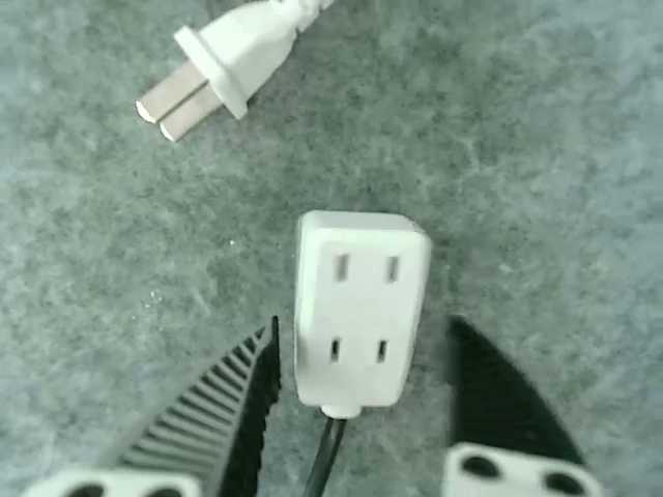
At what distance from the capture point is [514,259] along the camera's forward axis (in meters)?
0.125

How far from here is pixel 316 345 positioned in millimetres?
114

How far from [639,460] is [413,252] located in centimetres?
11.0

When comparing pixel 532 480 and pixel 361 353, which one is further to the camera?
pixel 361 353

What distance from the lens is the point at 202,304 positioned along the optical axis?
0.125 meters

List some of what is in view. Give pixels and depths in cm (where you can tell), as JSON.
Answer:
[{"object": "black cord", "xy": [323, 460]}, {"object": "grey carpet", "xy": [539, 124], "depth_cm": 11.5}]

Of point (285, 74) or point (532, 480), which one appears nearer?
point (532, 480)

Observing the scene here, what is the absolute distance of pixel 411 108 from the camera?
0.113m

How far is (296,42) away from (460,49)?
3.8cm

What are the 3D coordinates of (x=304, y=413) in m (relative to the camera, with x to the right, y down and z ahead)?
(-0.005, 0.049, 0.135)

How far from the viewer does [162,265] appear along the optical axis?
0.122 m

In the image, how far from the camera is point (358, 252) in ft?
0.351

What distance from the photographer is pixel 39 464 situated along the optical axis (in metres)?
0.136

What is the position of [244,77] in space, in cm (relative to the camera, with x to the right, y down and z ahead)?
(-1.6, -3.5, 10.0)

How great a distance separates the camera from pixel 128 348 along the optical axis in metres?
0.128

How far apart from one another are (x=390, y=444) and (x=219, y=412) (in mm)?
70

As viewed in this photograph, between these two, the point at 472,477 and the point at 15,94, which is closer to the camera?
the point at 472,477

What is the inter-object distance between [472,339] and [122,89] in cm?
10.5
